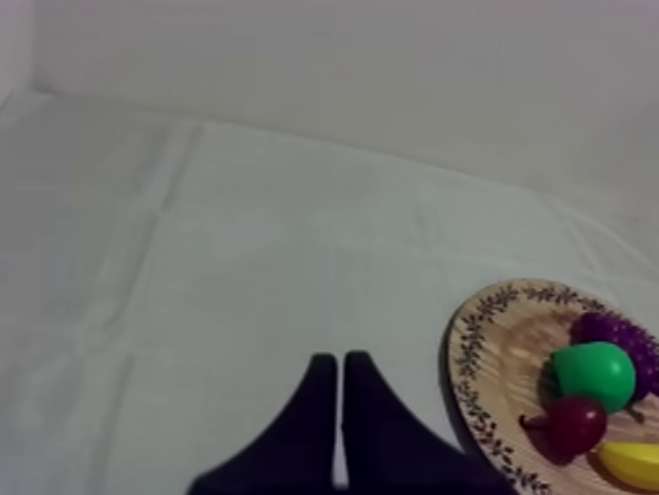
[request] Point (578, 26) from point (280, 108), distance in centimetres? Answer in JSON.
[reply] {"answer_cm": 44.0}
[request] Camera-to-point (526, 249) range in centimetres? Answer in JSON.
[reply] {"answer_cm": 59.5}
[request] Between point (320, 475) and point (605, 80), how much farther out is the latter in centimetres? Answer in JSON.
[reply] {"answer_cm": 59.0}
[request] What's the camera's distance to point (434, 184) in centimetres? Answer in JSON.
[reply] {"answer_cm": 66.2}
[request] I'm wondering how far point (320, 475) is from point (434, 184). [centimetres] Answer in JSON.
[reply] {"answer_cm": 62.1}
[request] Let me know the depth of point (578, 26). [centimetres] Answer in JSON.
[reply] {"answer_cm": 61.2}
